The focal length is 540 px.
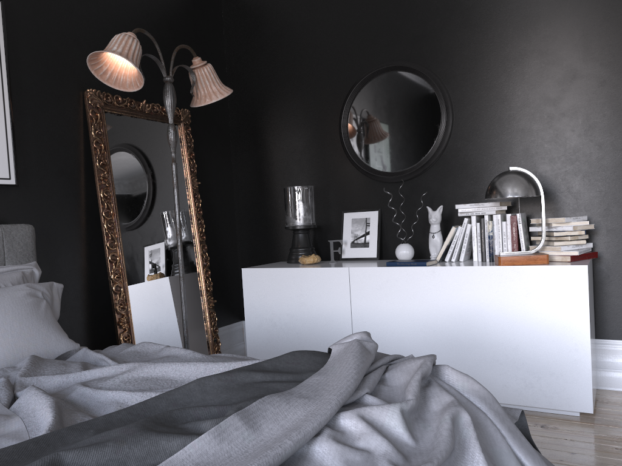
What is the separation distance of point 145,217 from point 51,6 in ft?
4.85

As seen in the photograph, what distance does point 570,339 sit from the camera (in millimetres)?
3057

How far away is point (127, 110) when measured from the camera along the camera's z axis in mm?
3855

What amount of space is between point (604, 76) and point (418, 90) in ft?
4.02

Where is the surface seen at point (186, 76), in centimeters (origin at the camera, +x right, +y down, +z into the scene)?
(-103, -140, 449)

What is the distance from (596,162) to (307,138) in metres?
2.20

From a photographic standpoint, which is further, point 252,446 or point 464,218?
point 464,218

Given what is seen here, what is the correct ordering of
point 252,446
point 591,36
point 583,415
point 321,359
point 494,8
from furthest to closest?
point 494,8 > point 591,36 > point 583,415 > point 321,359 > point 252,446

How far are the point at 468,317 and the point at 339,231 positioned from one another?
1.46 metres

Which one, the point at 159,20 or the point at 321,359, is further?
the point at 159,20

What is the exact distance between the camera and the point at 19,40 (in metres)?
3.24

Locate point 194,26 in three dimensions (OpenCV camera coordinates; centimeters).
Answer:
(-99, -186, 459)

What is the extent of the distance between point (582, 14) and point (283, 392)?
3289mm

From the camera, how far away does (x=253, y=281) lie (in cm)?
413

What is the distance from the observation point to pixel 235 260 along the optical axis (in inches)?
196

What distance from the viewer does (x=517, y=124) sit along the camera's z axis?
147 inches

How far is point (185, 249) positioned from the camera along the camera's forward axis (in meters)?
4.24

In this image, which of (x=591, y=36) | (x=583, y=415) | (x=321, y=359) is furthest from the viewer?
(x=591, y=36)

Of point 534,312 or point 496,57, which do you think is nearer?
point 534,312

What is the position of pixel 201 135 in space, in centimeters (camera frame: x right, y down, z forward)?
(-94, -94, 463)

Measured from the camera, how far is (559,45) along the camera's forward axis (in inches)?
141

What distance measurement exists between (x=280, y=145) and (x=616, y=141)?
256 cm

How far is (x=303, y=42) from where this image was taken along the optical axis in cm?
453
